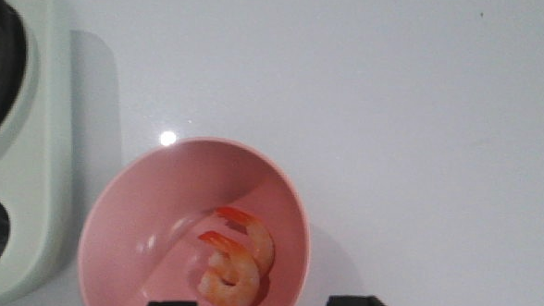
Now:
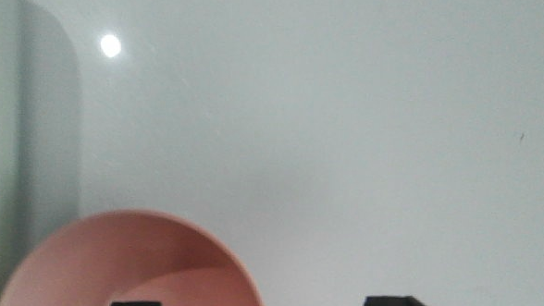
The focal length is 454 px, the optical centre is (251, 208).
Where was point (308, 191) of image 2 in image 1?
[309, 109]
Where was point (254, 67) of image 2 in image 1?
[248, 30]
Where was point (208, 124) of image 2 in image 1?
[219, 79]
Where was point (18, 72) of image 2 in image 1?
[77, 80]
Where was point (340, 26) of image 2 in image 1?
out of view
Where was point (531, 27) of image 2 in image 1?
out of view
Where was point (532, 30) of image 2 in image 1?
out of view
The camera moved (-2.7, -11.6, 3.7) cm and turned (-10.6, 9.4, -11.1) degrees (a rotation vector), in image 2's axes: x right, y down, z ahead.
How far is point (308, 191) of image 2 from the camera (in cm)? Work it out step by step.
In image 1: (309, 109)
Lens distortion: small
Without the rotation = (309, 109) rotated by (10.6, -9.4, 11.1) degrees = (263, 25)
Shift in y = 25 - 191 = -166 px
Pixels from centre = 25 - 208 = -183 px
Depth = (focal length * move down - pixels from centre * move ahead) / shift = (454 * (-11.6) - (-183) * 3.7) / (-166) = (-5266.4 - (-677.1)) / (-166) = -4589.3 / (-166) = 27.6 cm
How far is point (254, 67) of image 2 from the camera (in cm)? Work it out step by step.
In image 1: (248, 30)
Lens distortion: small
Without the rotation = (248, 30) rotated by (10.6, -9.4, 11.1) degrees = (216, -82)
Shift in y = -82 - 67 = -149 px
Pixels from centre = -82 - 208 = -290 px
Depth = (focal length * move down - pixels from centre * move ahead) / shift = (454 * (-11.6) - (-290) * 3.7) / (-149) = (-5266.4 - (-1073)) / (-149) = -4193.4 / (-149) = 28.1 cm
